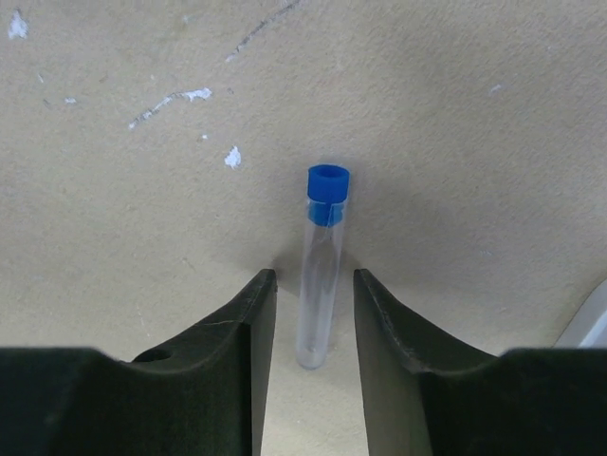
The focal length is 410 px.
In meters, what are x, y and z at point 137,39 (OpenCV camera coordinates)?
(-0.048, -0.054, 0.121)

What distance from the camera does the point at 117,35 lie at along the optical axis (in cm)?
12.1

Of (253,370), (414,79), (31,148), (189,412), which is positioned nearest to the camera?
(189,412)

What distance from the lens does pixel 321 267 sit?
15.0cm

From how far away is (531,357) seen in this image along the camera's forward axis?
3.3 centimetres

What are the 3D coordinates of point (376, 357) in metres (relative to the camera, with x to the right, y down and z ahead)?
(0.016, 0.029, 0.092)

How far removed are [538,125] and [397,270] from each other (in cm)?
6.4

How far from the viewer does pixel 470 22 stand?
0.357ft

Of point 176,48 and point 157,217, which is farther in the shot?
point 157,217

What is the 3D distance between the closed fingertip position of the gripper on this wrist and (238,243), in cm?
3.0

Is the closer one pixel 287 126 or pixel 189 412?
pixel 189 412

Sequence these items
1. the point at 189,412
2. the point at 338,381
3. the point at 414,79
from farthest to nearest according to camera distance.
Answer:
the point at 338,381 → the point at 414,79 → the point at 189,412

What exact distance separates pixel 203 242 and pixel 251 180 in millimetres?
32

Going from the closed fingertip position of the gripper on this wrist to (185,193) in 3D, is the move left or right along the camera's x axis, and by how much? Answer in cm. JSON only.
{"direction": "left", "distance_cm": 4.4}

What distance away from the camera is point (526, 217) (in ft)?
0.435

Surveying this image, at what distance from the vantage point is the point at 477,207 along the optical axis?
0.133m

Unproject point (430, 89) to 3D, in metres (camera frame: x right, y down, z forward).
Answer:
(0.037, -0.040, 0.118)

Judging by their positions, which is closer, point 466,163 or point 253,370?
point 253,370

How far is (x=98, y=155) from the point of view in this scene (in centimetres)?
13.9

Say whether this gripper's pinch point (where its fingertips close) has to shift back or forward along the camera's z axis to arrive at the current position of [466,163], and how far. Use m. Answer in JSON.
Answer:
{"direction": "back", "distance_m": 0.023}

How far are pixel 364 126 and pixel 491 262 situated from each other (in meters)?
0.066

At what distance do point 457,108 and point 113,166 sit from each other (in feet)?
0.368

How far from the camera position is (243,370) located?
0.082 metres

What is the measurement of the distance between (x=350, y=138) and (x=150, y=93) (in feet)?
0.206

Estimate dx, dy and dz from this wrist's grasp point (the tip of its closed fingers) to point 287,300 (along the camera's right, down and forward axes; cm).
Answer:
(-1.0, 1.0, 1.0)

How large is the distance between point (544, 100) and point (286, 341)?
0.411ft

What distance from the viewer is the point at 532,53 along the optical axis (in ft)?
0.362
